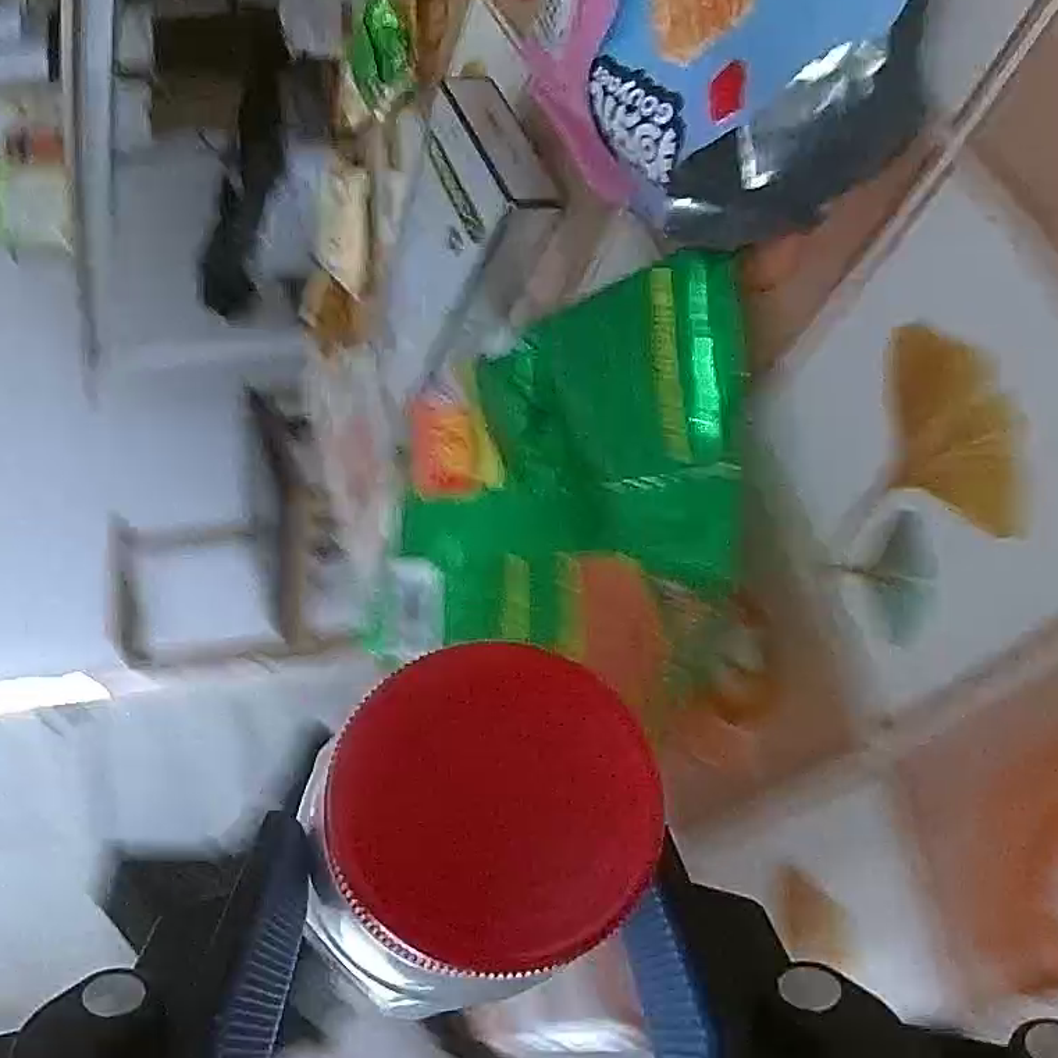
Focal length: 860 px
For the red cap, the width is 4 cm.
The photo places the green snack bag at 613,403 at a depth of 25 cm.
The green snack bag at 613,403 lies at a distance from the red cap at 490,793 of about 19 cm.
